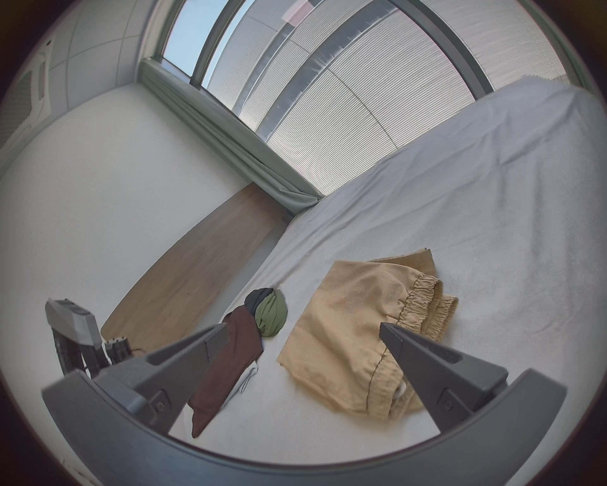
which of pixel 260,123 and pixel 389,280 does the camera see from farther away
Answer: pixel 260,123
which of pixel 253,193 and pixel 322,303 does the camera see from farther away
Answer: pixel 253,193
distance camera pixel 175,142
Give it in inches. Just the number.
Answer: 40.1
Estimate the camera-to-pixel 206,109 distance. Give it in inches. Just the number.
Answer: 36.7
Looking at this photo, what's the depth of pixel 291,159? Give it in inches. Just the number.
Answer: 45.4
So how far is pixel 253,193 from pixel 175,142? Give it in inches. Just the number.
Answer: 32.7
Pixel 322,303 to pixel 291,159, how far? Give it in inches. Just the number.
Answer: 45.3
